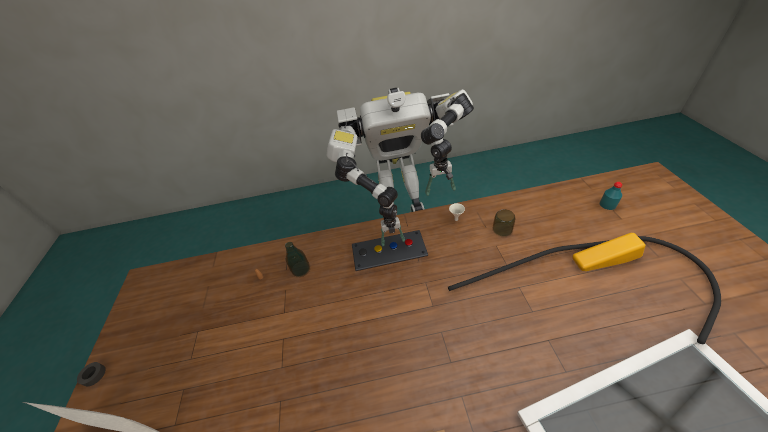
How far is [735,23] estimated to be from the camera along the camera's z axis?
10.486 ft

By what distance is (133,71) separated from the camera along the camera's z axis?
2.618 meters

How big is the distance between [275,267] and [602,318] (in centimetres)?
169.6

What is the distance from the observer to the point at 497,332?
1509mm

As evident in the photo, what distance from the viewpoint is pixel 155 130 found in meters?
2.970

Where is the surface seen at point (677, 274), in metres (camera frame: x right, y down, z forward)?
(1.443, 0.288, 1.612)

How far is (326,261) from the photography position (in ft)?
6.261

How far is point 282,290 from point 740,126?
4637 mm

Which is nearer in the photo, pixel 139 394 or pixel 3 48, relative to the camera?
pixel 139 394

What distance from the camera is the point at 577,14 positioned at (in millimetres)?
2914

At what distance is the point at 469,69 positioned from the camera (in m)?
3.089

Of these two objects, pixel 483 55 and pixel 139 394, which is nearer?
pixel 139 394

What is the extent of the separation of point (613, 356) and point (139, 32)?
3.578m

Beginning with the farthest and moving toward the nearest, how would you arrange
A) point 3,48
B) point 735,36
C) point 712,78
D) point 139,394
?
point 712,78 > point 735,36 > point 3,48 > point 139,394

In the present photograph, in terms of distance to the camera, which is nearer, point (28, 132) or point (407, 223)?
point (407, 223)

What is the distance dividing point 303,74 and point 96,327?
106.80 inches

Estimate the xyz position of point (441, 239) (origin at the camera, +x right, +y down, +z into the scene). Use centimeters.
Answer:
(33.8, 13.8, 193.0)

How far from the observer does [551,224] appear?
1919mm

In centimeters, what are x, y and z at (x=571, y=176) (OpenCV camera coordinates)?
(190.2, -40.1, 332.6)

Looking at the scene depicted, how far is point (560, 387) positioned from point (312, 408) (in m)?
1.019

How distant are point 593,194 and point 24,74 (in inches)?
164.96

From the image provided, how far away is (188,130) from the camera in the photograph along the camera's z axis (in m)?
3.022

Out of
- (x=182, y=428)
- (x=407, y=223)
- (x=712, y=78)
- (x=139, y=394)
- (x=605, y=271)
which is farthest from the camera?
(x=712, y=78)
